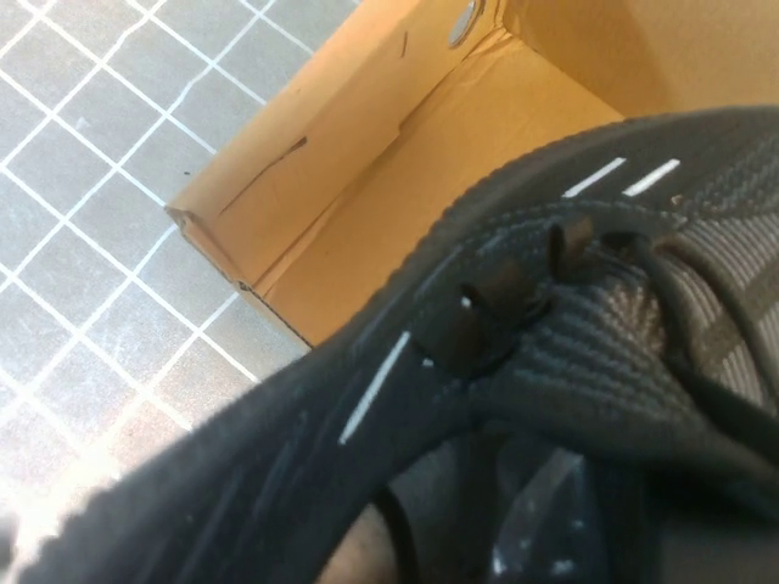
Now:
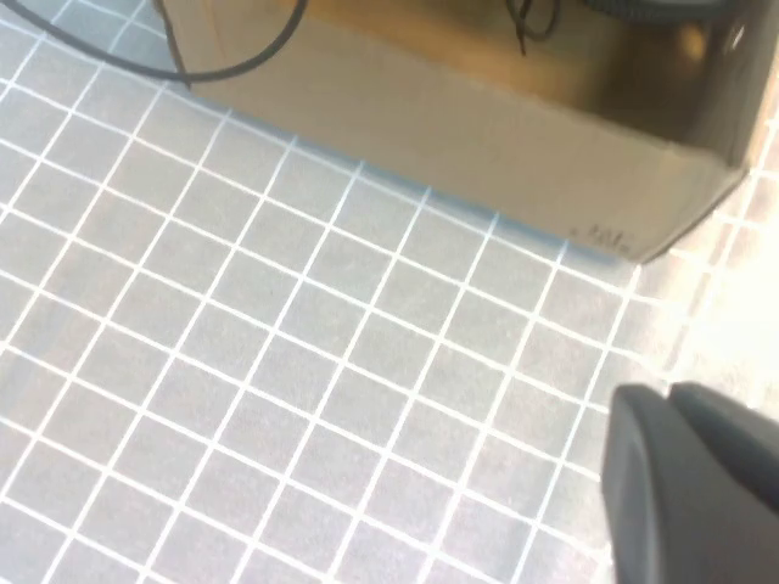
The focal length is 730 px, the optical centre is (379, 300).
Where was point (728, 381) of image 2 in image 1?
out of view
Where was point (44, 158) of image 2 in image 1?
[27, 398]
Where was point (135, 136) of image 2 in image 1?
[148, 393]
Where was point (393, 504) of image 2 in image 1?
out of view
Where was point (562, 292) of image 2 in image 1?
out of view
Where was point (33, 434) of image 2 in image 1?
out of view
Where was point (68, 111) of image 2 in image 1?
[73, 336]
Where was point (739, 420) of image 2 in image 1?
on the gripper
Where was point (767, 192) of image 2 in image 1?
out of view
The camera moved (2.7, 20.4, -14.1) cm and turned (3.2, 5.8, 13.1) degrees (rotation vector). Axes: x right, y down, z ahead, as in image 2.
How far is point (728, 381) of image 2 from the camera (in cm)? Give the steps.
Match in image 1: out of view, so can't triangulate
Depth ≈ 45.1 cm
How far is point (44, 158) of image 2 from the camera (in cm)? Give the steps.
Match in image 1: (27, 398)
Lens distortion: small
Corrected for the turn = (27, 398) rotated by (-3.2, -5.8, -13.1) degrees = (-34, 538)
Shift in y = 538 - 158 = 380 px
Pixels from centre = 538 - 300 = 238 px
Depth = (focal length × move down - pixels from centre × move ahead) / shift = (730 × 20.4 - 238 × (-14.1)) / 380 = (14892 - (-3355.8)) / 380 = 18247.8 / 380 = 48.0 cm
